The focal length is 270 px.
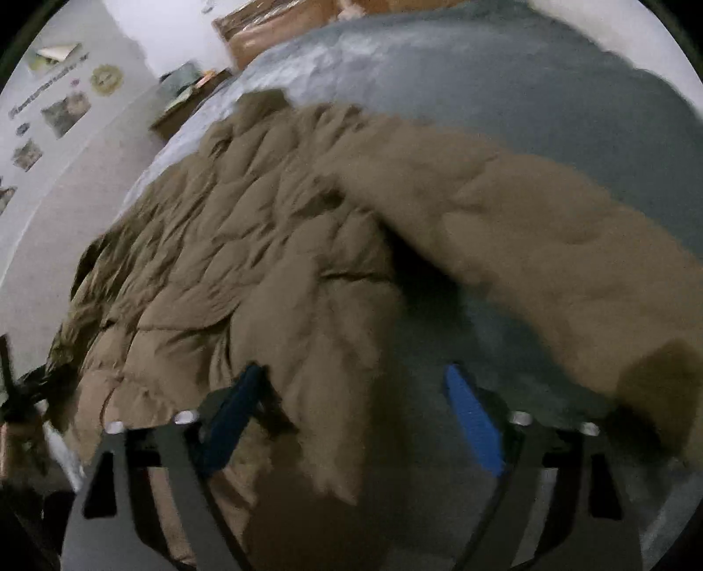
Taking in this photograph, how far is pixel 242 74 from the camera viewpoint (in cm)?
105.8

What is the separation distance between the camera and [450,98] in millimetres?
292

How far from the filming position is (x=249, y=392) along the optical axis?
99mm

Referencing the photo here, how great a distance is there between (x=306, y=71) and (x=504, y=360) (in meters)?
0.84

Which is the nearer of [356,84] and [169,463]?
[169,463]

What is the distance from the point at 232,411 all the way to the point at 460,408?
0.279 ft

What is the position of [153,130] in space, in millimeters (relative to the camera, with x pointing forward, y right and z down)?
(1419, -1564, -1276)

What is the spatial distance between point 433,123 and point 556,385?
11.36 inches

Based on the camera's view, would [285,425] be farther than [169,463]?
Yes

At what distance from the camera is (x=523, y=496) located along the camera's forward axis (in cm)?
4.0

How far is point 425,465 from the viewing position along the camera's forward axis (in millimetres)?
124

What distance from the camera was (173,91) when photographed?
1330mm

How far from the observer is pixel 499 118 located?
246 mm

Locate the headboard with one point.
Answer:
[273, 26]

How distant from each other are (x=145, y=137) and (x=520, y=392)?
2.42m

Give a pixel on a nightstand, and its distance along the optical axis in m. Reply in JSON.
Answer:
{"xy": [189, 101], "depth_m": 1.242}

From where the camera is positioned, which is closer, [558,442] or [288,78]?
[558,442]

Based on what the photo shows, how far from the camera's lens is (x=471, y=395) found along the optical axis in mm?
86

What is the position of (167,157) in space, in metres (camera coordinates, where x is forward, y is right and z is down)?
(0.589, -0.539, -0.394)
